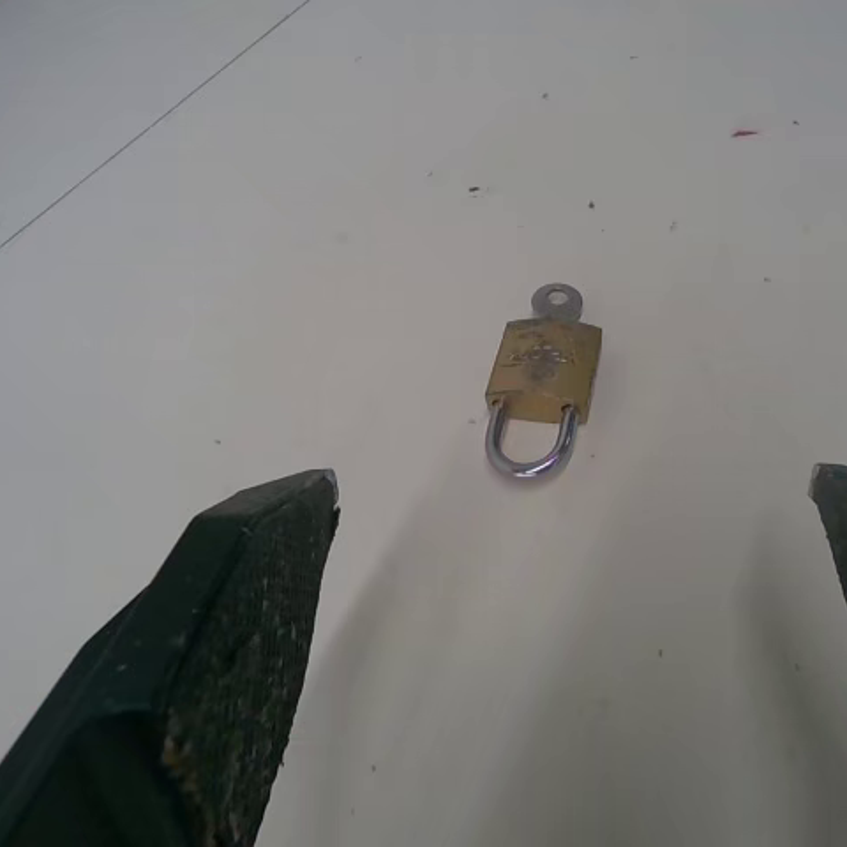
Tell me if the brass padlock is wider than 1 cm. Return JSON.
Answer: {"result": true}
Estimate the camera's range to the brass padlock. (Unit: centimeters) Return JSON.
Answer: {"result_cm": 15.1}
